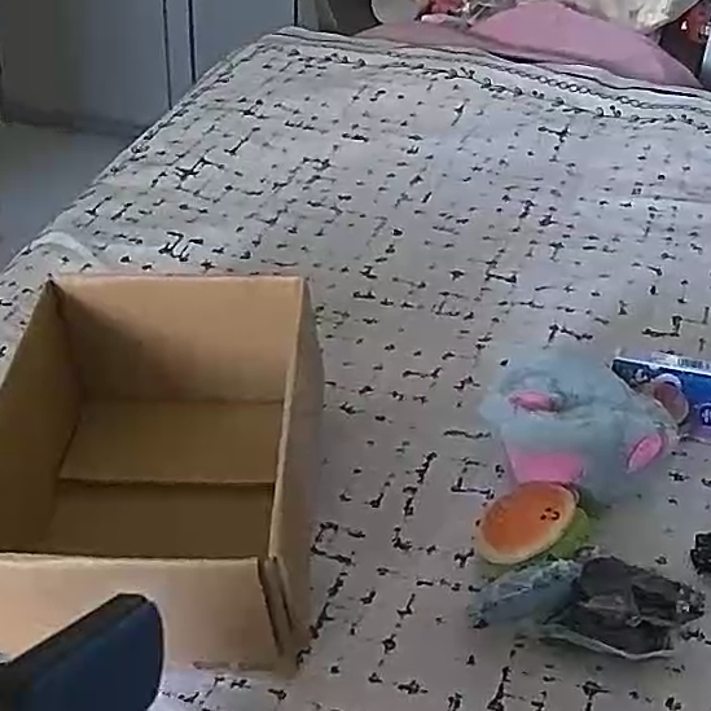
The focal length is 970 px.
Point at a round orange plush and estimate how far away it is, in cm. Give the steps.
Location: (532, 523)
Edge pixels: (475, 549), (577, 498)
Span in pixels = √((577 - 475)² + (549 - 498)²) = 114 px
Real span ≈ 5.7 cm
Depth = focal length × real span / span in pixels = 970 × 5.7 / 114 = 48.5 cm
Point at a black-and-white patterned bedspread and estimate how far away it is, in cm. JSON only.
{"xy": [554, 184], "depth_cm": 79.6}
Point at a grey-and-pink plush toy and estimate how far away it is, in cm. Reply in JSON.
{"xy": [574, 424], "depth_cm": 48.4}
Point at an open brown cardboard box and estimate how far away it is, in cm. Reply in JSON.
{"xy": [140, 469], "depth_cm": 51.9}
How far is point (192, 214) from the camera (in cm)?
72.8
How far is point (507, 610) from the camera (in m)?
0.43
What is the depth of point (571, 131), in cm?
87.5
